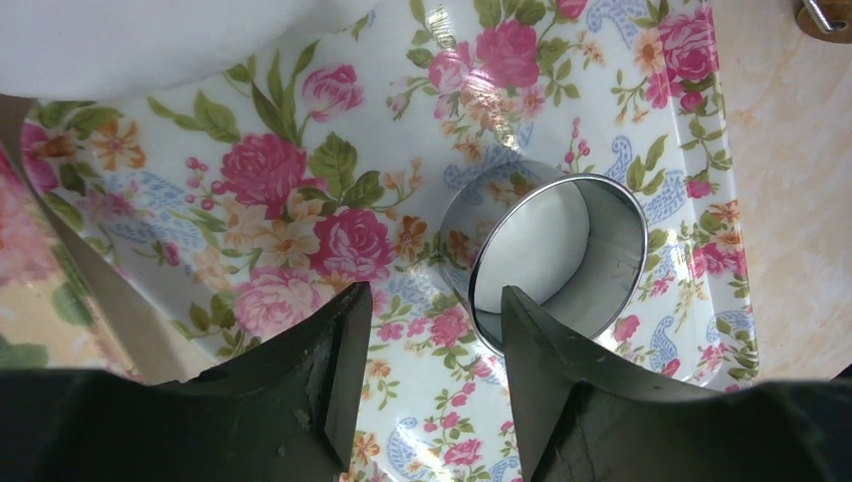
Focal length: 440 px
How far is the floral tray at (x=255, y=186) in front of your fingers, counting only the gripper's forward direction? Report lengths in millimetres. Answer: 23 mm forward.
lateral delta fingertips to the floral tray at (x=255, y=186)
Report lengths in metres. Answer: Approximately 0.058 m left.
